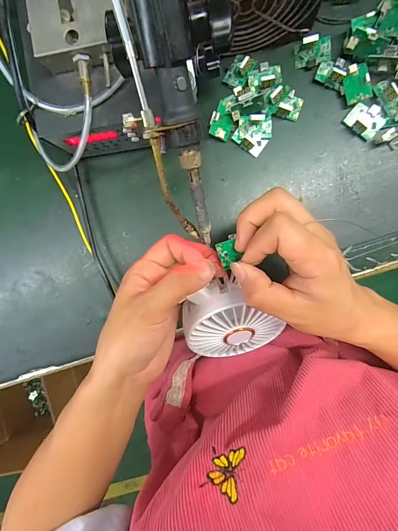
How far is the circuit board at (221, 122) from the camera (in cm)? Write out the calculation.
Edge pixels: (230, 98), (217, 138)
Physical size ~ 4.0 cm
Size in pixels = sqrt((230 - 217)**2 + (138 - 98)**2) = 42 px
Focal length ~ 310 px
Distance = focal length * physical size / size in pixels = 310 * 4.0 / 42 = 29.5 cm
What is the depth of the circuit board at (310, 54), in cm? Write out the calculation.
Edge pixels: (293, 52), (331, 52)
Physical size ~ 3.4 cm
Size in pixels = 331 - 293 = 38 px
Distance = focal length * physical size / size in pixels = 310 * 3.4 / 38 = 27.7 cm
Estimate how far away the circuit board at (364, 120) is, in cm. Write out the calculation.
Edge pixels: (378, 105), (354, 132)
Physical size ~ 3.3 cm
Size in pixels = sqrt((378 - 354)**2 + (132 - 105)**2) = 36 px
Distance = focal length * physical size / size in pixels = 310 * 3.3 / 36 = 28.4 cm
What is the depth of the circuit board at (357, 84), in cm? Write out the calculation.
Edge pixels: (352, 64), (359, 102)
Physical size ~ 3.3 cm
Size in pixels = sqrt((359 - 352)**2 + (102 - 64)**2) = 39 px
Distance = focal length * physical size / size in pixels = 310 * 3.3 / 39 = 26.2 cm
